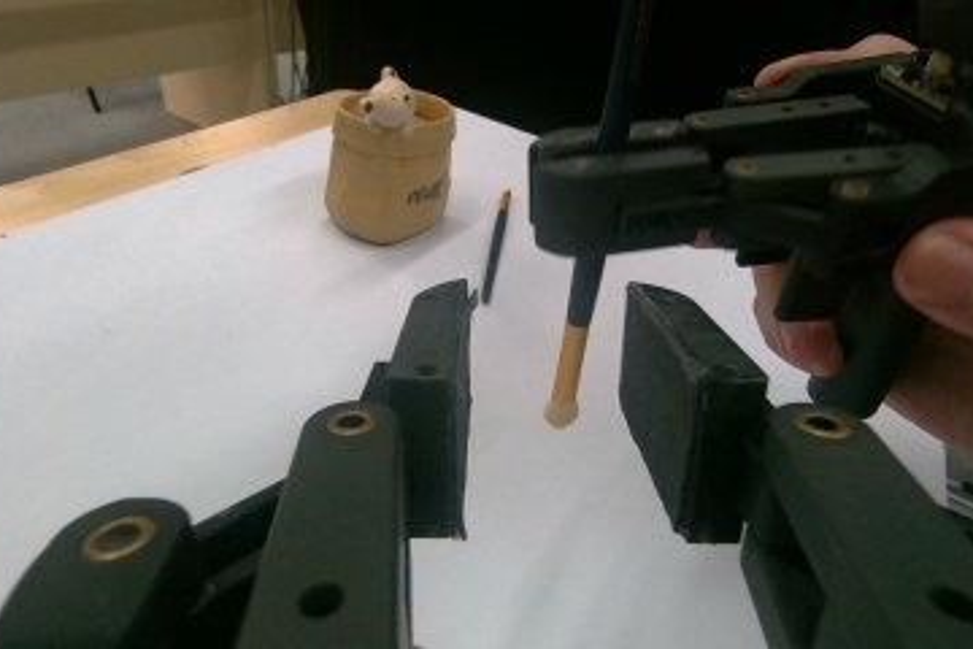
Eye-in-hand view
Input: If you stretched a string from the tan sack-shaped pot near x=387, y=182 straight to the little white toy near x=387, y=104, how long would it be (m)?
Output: Roughly 0.049 m.
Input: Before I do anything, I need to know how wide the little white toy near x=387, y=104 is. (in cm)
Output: Roughly 2.7 cm.
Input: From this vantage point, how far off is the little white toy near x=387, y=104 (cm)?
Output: Roughly 32.1 cm.
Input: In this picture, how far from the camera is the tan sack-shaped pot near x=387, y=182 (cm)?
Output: Roughly 35.4 cm.
